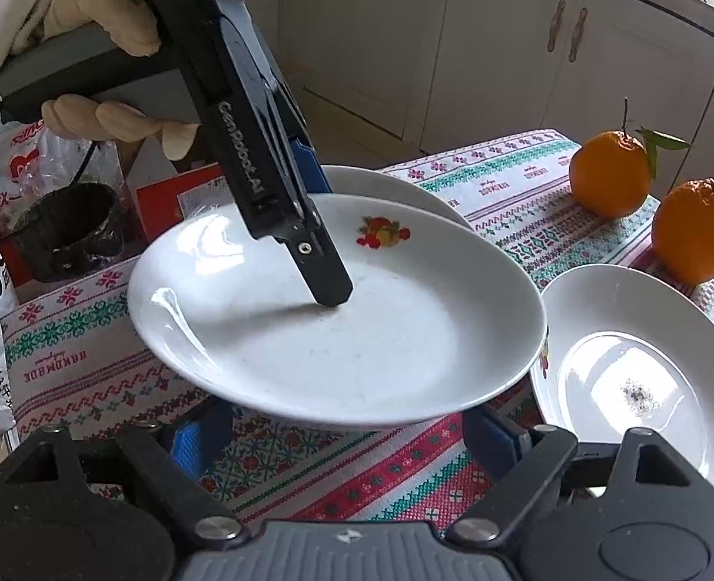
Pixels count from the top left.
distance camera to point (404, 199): 28.4 cm
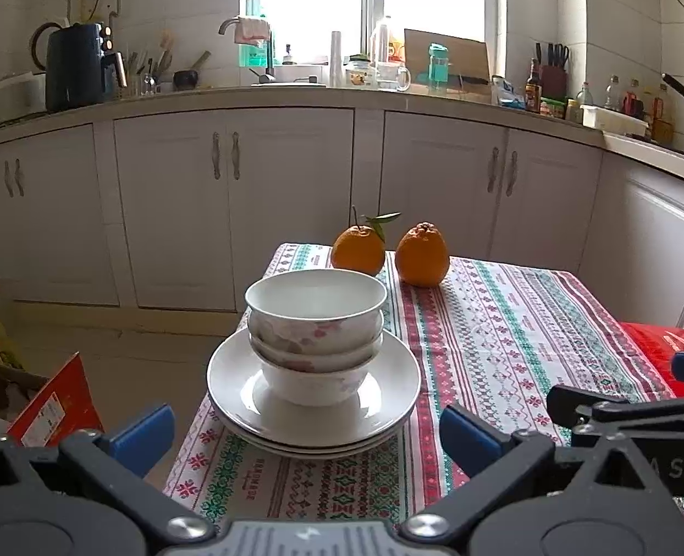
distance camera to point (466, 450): 12.1 cm
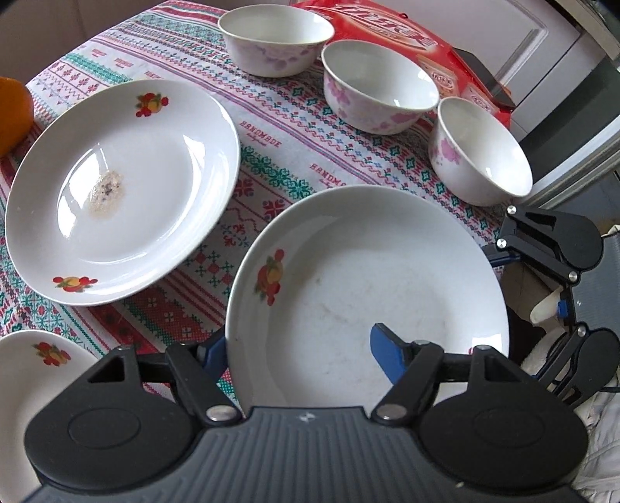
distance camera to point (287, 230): 15.9 cm
